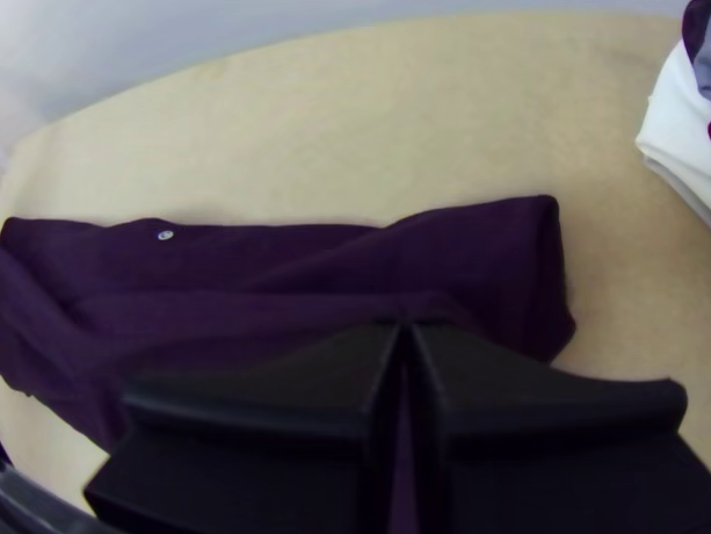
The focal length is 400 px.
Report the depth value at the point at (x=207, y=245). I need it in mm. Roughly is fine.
roughly 229 millimetres

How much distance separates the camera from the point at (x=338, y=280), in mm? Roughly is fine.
roughly 190 millimetres

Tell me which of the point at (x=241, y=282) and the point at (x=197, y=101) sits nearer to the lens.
the point at (x=241, y=282)

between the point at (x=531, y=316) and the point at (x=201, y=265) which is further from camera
the point at (x=201, y=265)

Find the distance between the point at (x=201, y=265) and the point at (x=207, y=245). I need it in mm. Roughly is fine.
roughly 12 millimetres

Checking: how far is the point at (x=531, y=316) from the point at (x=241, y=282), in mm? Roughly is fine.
roughly 149 millimetres

